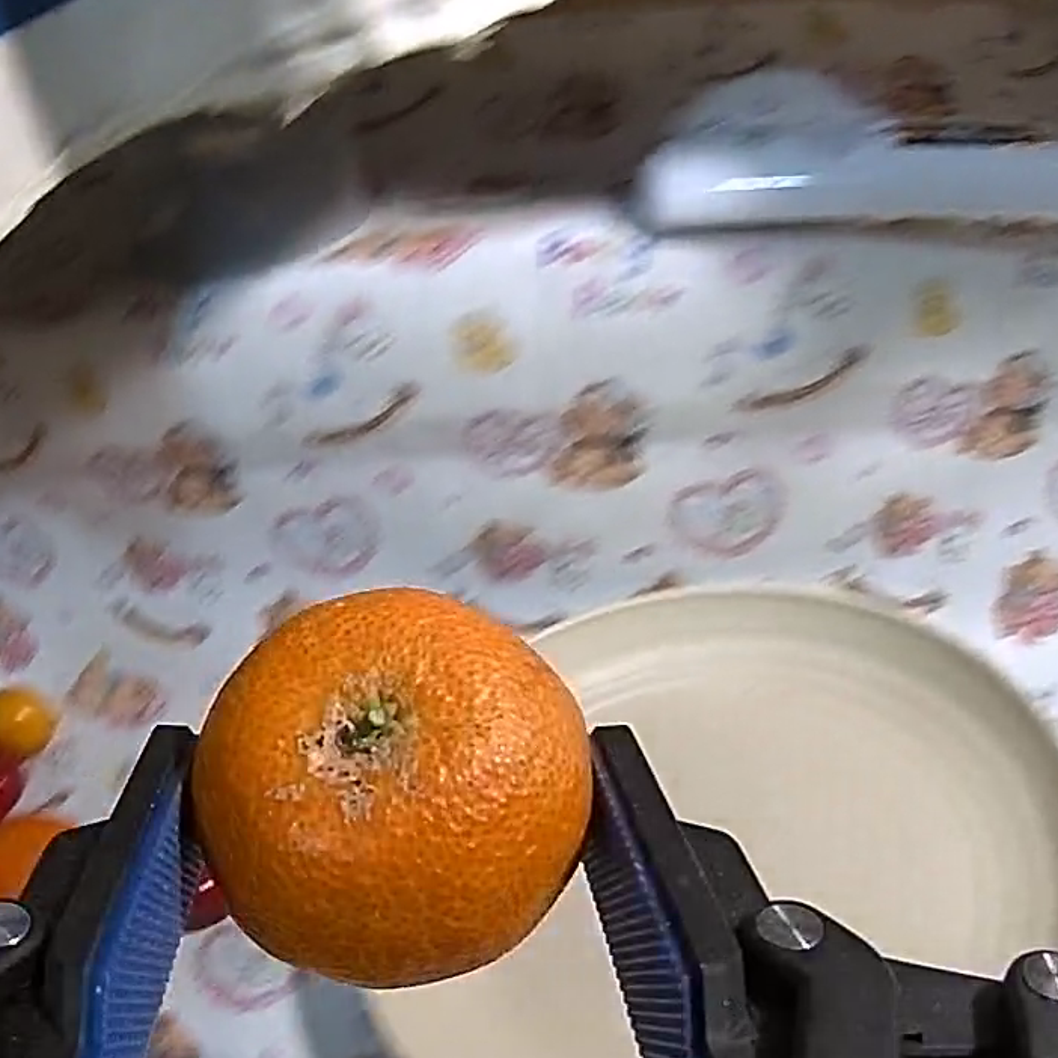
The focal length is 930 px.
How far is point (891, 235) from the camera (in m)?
0.22
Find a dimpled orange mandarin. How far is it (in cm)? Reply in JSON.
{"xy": [394, 784], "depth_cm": 9.6}
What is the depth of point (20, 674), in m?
0.37
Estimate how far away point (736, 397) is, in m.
0.26
